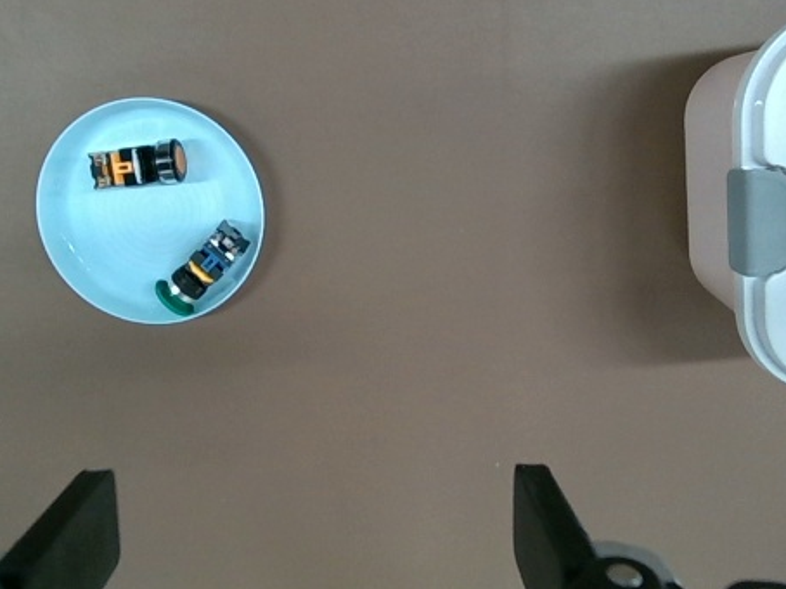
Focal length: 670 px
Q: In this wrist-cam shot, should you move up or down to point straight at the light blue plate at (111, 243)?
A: up
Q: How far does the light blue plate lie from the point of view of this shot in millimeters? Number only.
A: 558
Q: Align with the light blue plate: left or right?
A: left
